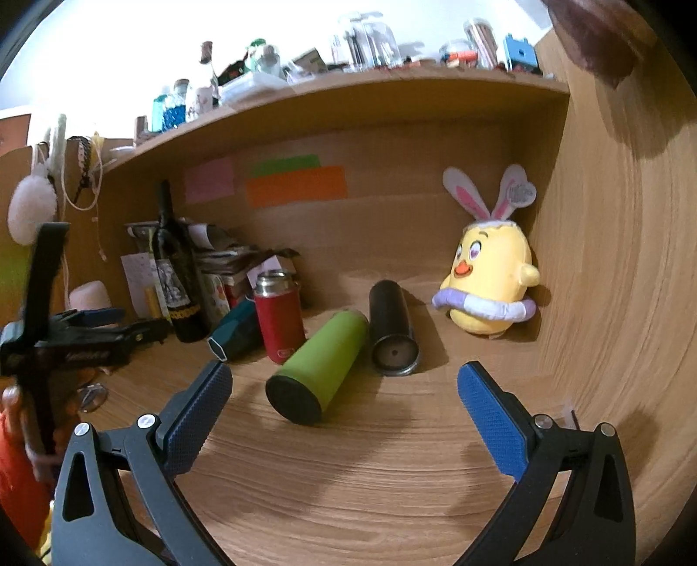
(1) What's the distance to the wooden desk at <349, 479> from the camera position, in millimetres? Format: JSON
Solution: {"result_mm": 189}
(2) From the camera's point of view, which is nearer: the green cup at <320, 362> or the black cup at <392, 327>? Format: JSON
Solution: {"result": "green cup"}
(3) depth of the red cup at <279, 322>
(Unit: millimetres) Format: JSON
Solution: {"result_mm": 340}
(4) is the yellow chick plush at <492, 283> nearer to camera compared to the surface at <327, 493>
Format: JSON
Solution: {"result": false}
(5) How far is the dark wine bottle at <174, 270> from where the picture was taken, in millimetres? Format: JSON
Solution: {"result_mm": 382}
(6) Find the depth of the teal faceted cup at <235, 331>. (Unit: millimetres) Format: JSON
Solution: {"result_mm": 363}
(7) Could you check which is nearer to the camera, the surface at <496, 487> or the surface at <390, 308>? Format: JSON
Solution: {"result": "surface at <496, 487>"}
